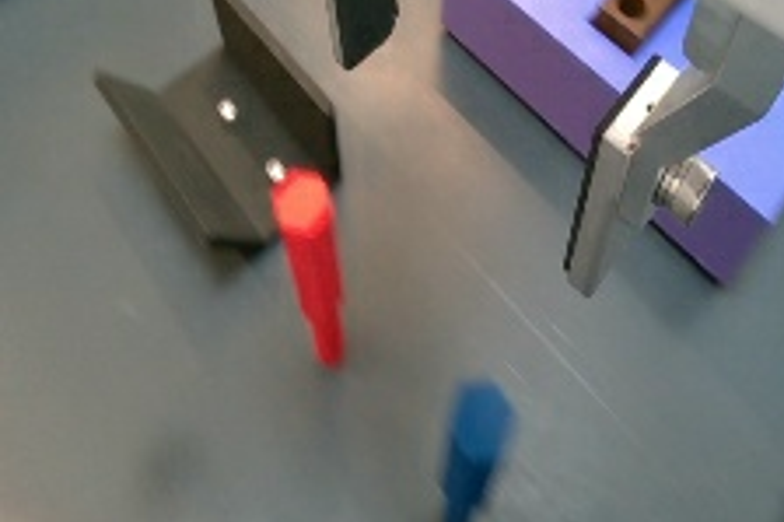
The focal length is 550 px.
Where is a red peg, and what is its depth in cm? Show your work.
Position in the image: (302, 208)
Opposite edges: (294, 273), (338, 260)
Size in the image = sqrt((338 - 294)^2 + (273 - 260)^2) = 46 px
Physical size ≈ 1.8 cm
Distance from the camera = focal length * physical size / size in the image = 550 * 1.8 / 46 = 21.5 cm
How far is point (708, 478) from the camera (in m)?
0.28
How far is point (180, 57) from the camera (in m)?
0.38
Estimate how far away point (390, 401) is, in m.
0.28
